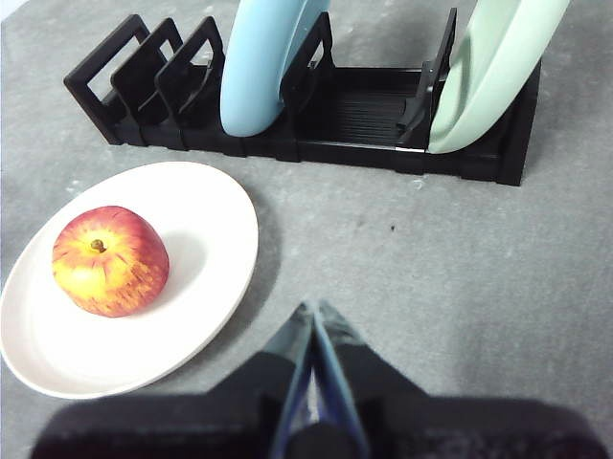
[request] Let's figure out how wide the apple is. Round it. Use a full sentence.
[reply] The breadth of the apple is about 8 cm.
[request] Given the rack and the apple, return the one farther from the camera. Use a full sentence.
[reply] Seen from the camera, of the rack and the apple the further one is the rack.
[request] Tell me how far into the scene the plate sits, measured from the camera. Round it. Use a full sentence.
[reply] The camera sees the plate at a depth of 35 cm.
